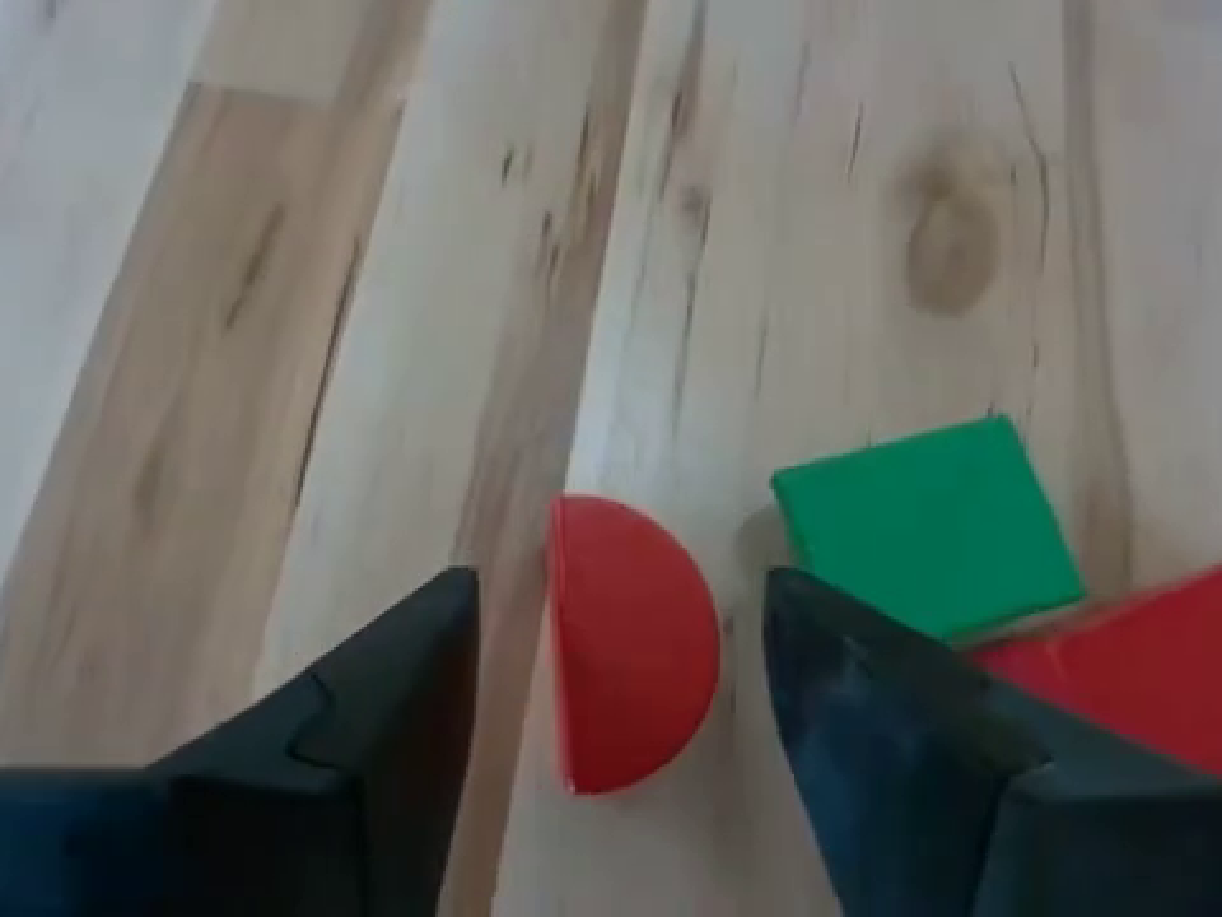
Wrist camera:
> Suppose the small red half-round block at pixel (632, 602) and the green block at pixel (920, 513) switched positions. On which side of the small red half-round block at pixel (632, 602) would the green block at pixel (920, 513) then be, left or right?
left
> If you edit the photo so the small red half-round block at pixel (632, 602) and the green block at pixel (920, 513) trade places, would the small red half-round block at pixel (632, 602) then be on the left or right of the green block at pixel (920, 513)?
right
